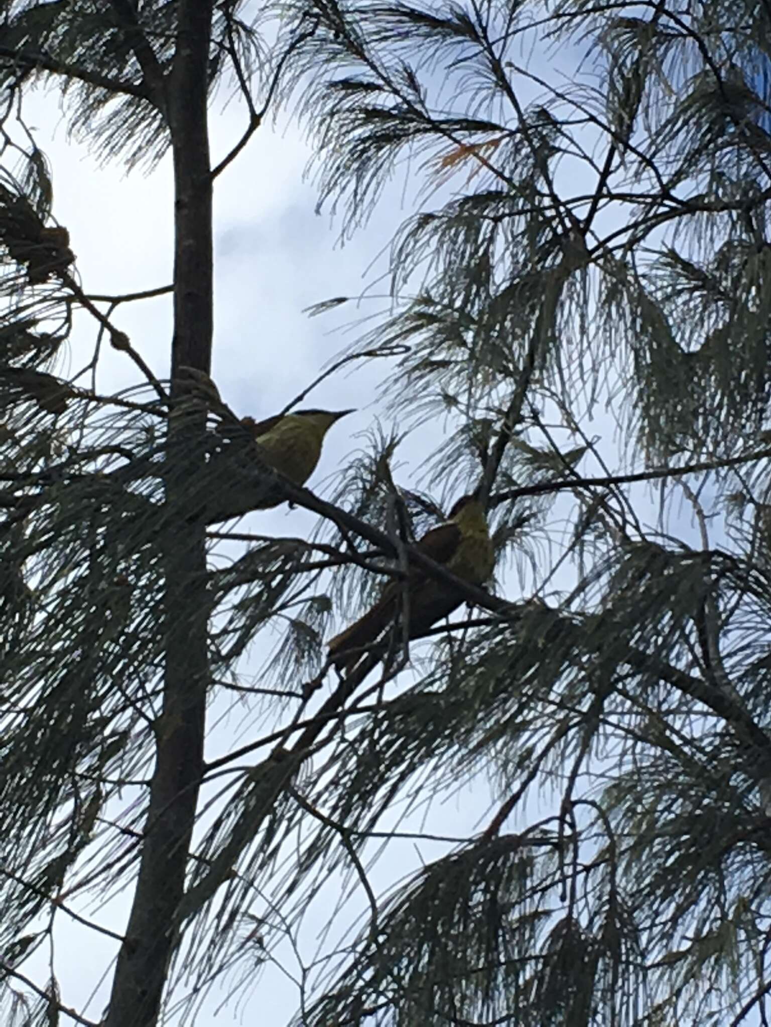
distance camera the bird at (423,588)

1.98 metres.

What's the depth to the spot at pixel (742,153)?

1.94 metres.

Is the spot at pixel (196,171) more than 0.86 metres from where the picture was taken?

Yes.

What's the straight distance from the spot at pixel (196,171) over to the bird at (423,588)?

0.43 metres.

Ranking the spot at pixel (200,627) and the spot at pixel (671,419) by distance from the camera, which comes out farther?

The spot at pixel (671,419).

